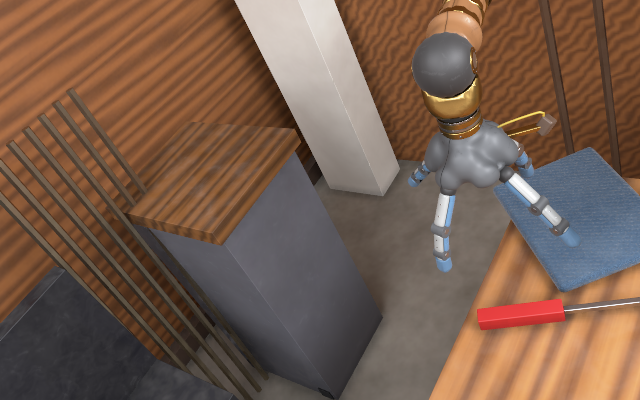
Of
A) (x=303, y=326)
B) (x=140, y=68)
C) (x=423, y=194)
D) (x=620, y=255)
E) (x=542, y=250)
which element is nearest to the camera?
(x=620, y=255)

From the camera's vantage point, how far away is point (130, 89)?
2089 mm

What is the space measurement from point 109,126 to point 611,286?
1.652 meters

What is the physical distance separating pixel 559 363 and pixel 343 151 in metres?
1.717

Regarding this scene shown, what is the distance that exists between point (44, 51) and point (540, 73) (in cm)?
163.7

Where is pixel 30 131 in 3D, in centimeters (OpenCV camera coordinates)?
(-69.5, -16.4, 142.1)

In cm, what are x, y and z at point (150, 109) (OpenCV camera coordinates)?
(-62.0, -33.1, 216.5)

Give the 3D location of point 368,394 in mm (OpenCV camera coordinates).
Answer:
(163, 656, 1996)

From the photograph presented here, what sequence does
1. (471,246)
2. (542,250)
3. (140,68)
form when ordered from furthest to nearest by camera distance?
(471,246) > (140,68) > (542,250)

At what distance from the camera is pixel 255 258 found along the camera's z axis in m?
1.604

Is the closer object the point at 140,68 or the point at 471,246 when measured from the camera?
the point at 140,68

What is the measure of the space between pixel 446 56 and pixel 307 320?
4.099 feet

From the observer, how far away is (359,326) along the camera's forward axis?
2.072 metres

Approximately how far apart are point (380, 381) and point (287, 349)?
36.1cm

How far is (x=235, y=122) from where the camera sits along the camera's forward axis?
250.8 centimetres

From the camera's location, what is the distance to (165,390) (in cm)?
154.4

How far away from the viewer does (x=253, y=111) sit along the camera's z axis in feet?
8.478

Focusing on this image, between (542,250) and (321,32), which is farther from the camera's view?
(321,32)

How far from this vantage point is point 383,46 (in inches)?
92.05

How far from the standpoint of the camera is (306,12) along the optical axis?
2097 mm

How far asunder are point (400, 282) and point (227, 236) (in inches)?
39.11

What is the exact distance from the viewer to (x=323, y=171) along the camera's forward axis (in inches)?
108.89
